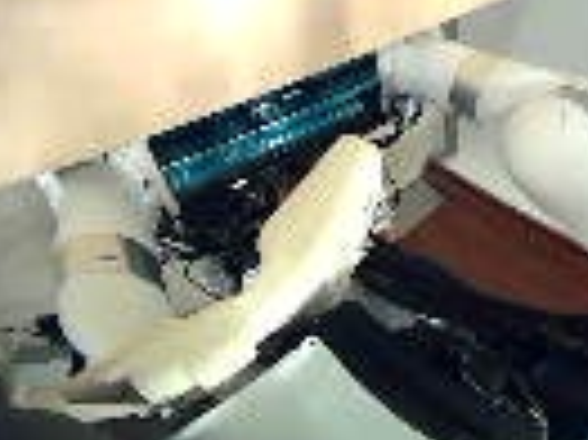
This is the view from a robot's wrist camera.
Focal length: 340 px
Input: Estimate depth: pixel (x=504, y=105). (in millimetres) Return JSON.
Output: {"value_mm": 324}
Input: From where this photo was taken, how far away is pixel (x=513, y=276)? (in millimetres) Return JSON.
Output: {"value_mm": 1451}
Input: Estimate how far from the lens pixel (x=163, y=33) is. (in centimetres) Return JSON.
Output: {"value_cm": 28.1}
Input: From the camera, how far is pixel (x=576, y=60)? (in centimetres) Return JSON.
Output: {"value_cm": 85.0}
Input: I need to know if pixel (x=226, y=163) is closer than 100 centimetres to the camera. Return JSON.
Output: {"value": true}
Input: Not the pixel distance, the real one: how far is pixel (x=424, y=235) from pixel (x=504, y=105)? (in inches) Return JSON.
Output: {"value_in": 62.3}
